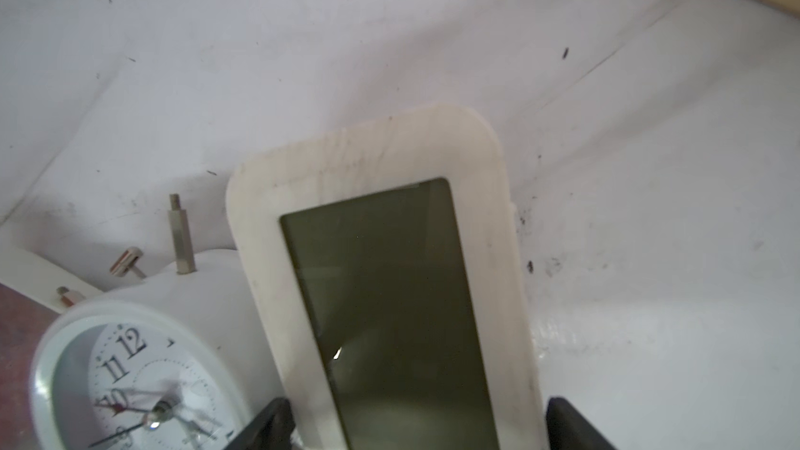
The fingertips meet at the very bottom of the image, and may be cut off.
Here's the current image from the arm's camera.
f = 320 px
Query: Give the horizontal offset in the image from the fingertips to the white alarm clock @ 154,369.
[A] left by 9 cm [B] right by 9 cm
Result: A
Query: please estimate depth for the white alarm clock @ 154,369
[A] 5 cm [B] 11 cm
Result: B
